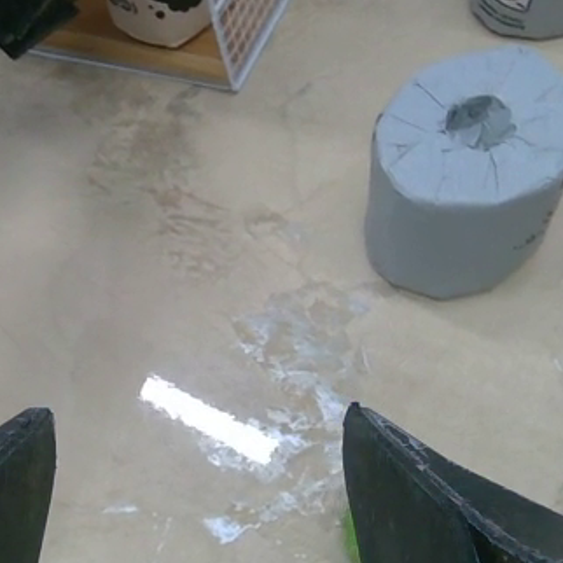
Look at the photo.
Swiping the grey roll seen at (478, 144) away from the gripper: right or left, from the camera's view? Answer: Right.
If this photo were printed across a two-page spread, which page would the grey roll be on, right or left? Answer: Right.
